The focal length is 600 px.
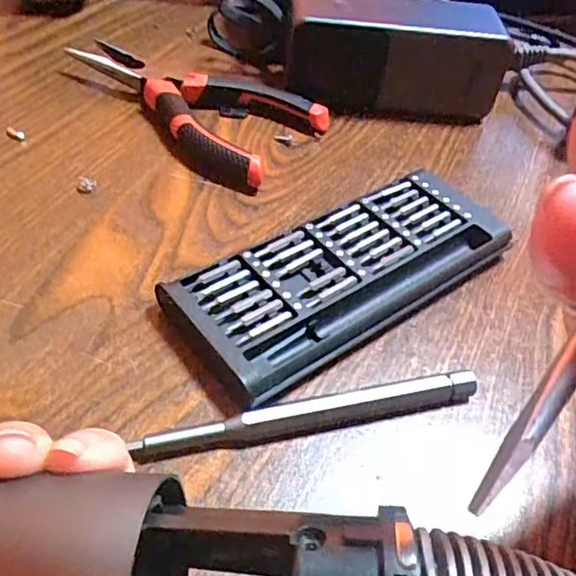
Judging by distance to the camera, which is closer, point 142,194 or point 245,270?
point 245,270

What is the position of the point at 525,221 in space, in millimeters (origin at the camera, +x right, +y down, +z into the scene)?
(125, -35, 315)

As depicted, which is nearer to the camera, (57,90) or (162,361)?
(162,361)

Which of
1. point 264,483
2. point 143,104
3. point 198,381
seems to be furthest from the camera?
point 143,104

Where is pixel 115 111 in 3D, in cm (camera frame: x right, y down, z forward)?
(-9.8, -10.0, 33.8)

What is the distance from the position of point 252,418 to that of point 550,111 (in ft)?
0.946

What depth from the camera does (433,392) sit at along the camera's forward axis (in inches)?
8.80

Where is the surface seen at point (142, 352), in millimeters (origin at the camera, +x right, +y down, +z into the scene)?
(-56, 25, 232)

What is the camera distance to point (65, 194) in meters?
0.288

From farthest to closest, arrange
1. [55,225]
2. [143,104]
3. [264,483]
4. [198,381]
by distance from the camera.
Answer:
[143,104]
[55,225]
[198,381]
[264,483]

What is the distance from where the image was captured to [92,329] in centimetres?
23.6

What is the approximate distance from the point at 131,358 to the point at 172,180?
11.2 cm

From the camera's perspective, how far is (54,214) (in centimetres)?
27.8

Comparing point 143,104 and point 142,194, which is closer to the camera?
point 142,194

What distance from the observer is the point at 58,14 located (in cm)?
40.3

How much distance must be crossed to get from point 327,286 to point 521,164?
172mm

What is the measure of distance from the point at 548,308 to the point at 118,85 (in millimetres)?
264

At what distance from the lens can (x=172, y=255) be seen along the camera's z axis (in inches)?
10.62

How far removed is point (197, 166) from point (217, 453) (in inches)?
6.24

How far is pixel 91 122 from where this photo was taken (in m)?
0.331

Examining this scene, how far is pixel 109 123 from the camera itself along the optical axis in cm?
33.1

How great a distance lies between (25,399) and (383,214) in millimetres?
172

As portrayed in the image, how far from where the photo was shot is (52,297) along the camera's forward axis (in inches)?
9.64
